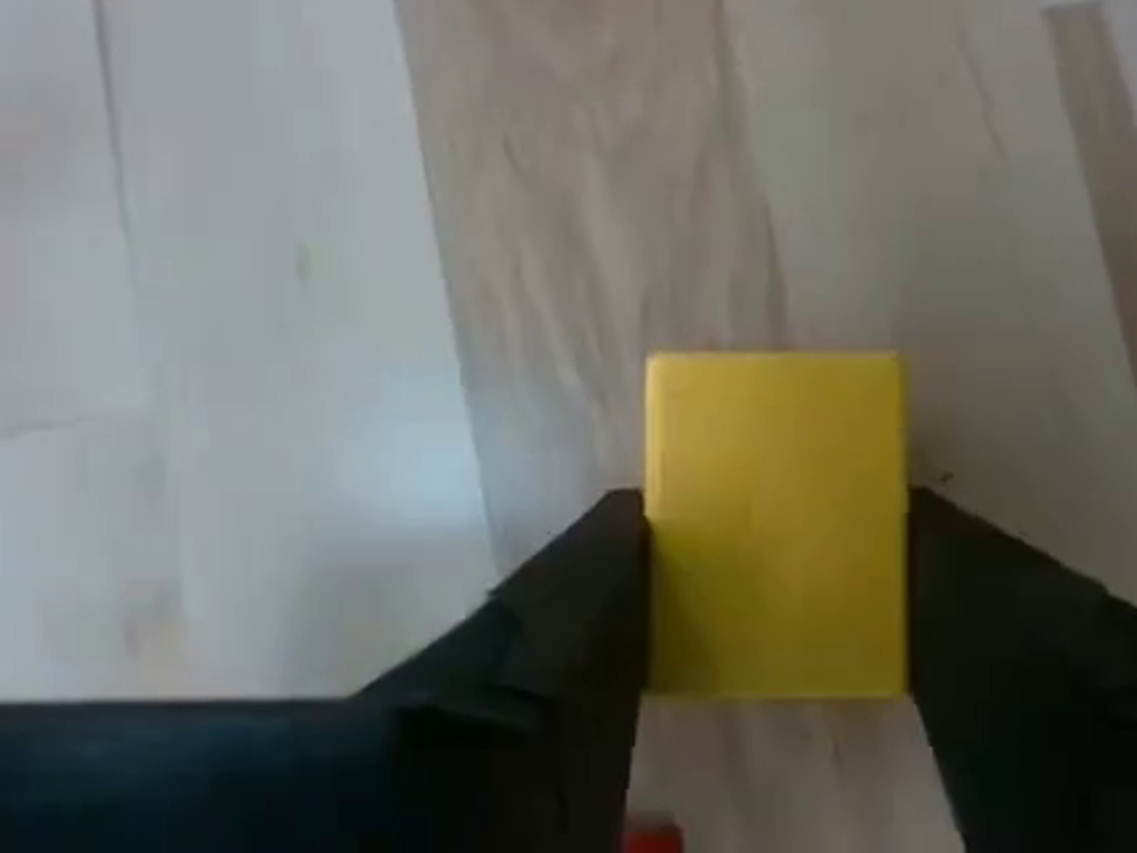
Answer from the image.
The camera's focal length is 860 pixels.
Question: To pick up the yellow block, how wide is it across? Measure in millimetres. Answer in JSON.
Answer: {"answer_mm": 28}

